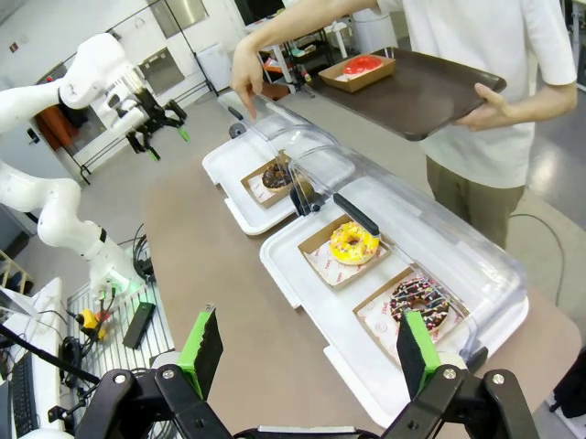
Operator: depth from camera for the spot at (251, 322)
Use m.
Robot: about 0.60 meters
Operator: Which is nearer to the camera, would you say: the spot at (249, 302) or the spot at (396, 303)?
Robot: the spot at (396, 303)
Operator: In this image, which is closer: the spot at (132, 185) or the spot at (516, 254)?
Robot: the spot at (516, 254)
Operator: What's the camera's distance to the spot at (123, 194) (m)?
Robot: about 2.96 meters
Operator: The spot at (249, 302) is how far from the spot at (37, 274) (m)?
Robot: about 3.34 meters
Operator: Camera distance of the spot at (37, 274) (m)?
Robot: about 2.69 meters
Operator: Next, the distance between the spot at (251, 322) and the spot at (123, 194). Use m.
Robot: about 2.91 meters
